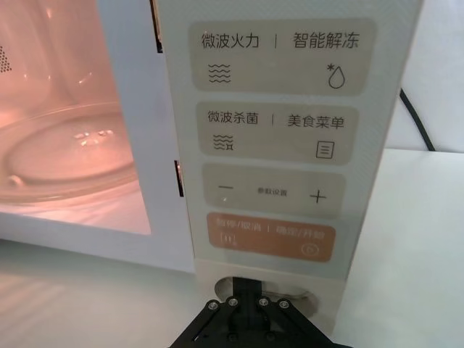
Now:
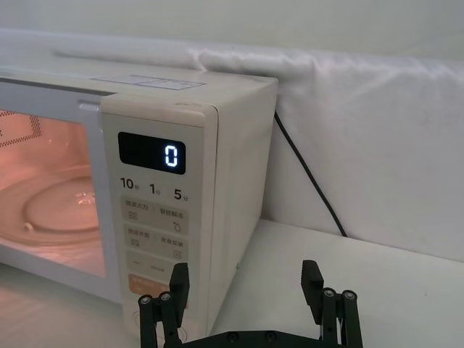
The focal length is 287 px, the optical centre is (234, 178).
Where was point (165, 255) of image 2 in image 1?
[295, 158]
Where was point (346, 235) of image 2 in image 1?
[434, 149]
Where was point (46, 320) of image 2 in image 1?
[71, 308]
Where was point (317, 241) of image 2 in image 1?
[402, 160]
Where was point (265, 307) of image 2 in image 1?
[381, 247]
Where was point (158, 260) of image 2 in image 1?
[276, 173]
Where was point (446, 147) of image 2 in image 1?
out of view
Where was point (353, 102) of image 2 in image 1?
out of view
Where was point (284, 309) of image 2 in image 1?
[409, 247]
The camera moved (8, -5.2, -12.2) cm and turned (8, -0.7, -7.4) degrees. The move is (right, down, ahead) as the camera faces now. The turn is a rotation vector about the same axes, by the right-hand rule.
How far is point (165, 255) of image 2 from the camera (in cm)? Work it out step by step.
Same point in image 1: (295, 158)
Lens distortion: small
With the camera's turn undone = (295, 158) rotated by (-8, 0.7, 7.4) degrees = (298, 206)
Parallax in x = 298 - 165 = 133 px
Pixels from centre = 298 - 234 = 64 px
Depth = (focal length * move right - pixels from centre * move ahead) / parallax = (287 * 8 - 64 * (-12.2)) / 133 = (2296 - (-780.8)) / 133 = 3076.8 / 133 = 23.1 cm
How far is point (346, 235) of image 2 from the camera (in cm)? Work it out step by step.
Same point in image 1: (434, 149)
Lens distortion: small
With the camera's turn undone = (434, 149) rotated by (-8, 0.7, 7.4) degrees = (439, 215)
Parallax in x = 439 - 346 = 93 px
Pixels from centre = 439 - 234 = 205 px
Depth = (focal length * move right - pixels from centre * move ahead) / parallax = (287 * 8 - 205 * (-12.2)) / 93 = (2296 - (-2501)) / 93 = 4797 / 93 = 51.6 cm
